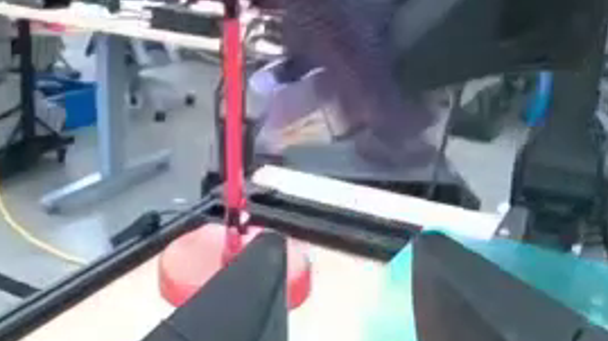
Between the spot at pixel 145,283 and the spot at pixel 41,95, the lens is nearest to the spot at pixel 145,283.
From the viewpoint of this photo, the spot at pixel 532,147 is 26.0 in away.
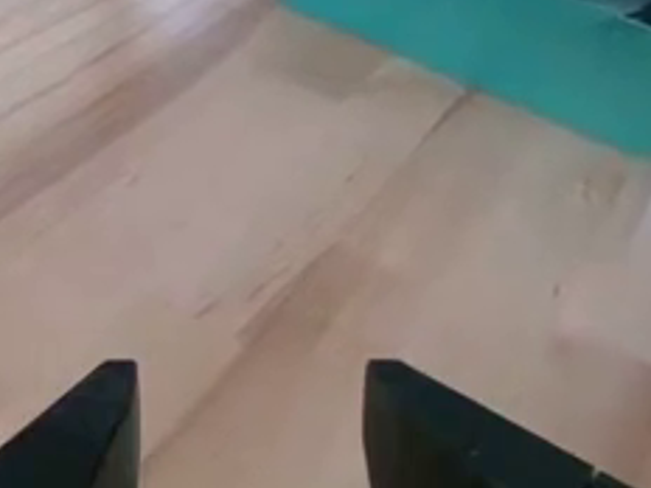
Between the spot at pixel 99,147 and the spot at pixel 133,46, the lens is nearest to the spot at pixel 99,147.
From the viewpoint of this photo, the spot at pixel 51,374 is 11.9 in away.
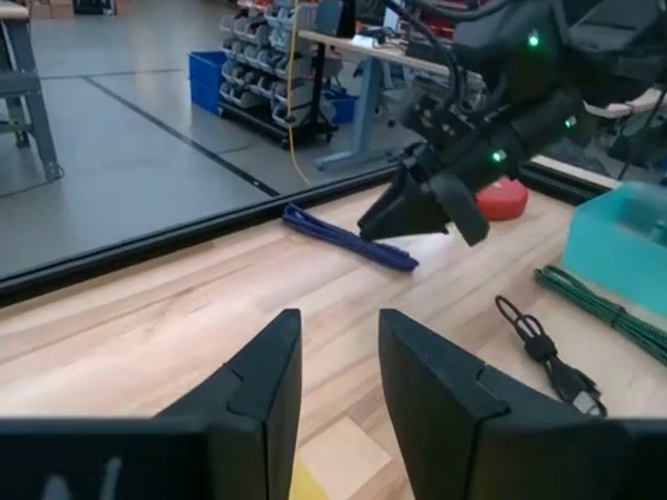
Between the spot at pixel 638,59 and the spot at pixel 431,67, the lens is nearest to the spot at pixel 638,59.
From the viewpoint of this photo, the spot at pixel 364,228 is 17.0 in away.
